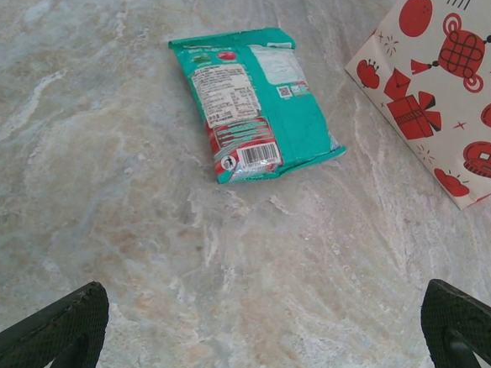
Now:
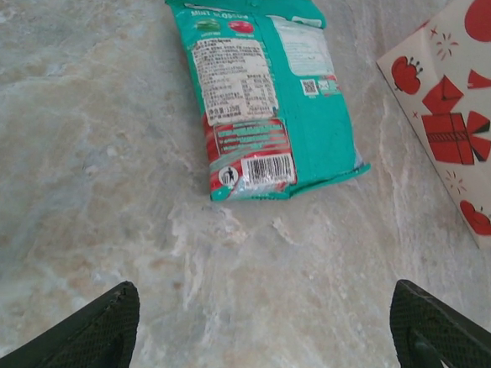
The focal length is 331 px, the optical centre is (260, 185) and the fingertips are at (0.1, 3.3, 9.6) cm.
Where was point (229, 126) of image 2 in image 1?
[225, 127]
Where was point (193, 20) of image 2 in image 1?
[190, 56]
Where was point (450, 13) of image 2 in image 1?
[388, 21]
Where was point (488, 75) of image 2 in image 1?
[424, 60]
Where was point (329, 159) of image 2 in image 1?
[308, 143]
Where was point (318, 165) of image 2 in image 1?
[298, 148]
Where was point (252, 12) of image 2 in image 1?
[234, 44]
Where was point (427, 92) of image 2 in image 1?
[385, 83]
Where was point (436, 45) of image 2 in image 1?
[384, 46]
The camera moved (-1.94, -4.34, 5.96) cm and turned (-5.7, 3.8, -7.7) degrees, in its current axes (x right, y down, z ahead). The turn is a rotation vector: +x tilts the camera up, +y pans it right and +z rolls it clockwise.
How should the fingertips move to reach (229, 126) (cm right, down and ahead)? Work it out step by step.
In image 1: (225, 127)
Lens distortion: small
Without the rotation = (225, 127) rotated by (5.7, -3.8, 7.7) degrees = (212, 86)
Parallax in y = 86 - 126 = -40 px
Pixels from centre = 86 - 185 = -99 px
Depth = (focal length * move down - pixels from centre * move ahead) / parallax = (331 * (-4.34) - (-99) * 5.96) / (-40) = (-1436.54 - (-590.04)) / (-40) = -846.5 / (-40) = 21.2 cm
Right of the camera = (x - centre x) * depth / focal length = (229 - 260) * 21.2 / 331 = -2.0 cm
Down from the camera = (y - centre y) * depth / focal length = (126 - 185) * 21.2 / 331 = -3.8 cm
Offset = (right, down, depth) - fingertips = (-2.0, -3.8, 21.2) - (0.1, 3.3, 9.6) = (-2.1, -7.1, 11.6) cm
Between the fingers? no
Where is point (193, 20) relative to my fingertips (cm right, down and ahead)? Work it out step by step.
In image 1: (190, 56)
Lens distortion: small
Without the rotation = (190, 56) rotated by (5.7, -3.8, 7.7) degrees = (184, 4)
Parallax in y = 4 - 20 = -16 px
Pixels from centre = 4 - 185 = -181 px
Depth = (focal length * move down - pixels from centre * move ahead) / parallax = (331 * (-4.34) - (-181) * 5.96) / (-16) = (-1436.54 - (-1078.76)) / (-16) = -357.78 / (-16) = 22.4 cm
Right of the camera = (x - centre x) * depth / focal length = (193 - 260) * 22.4 / 331 = -4.5 cm
Down from the camera = (y - centre y) * depth / focal length = (20 - 185) * 22.4 / 331 = -11.2 cm
Offset = (right, down, depth) - fingertips = (-4.5, -11.2, 22.4) - (0.1, 3.3, 9.6) = (-4.6, -14.5, 12.8) cm
Between the fingers? no
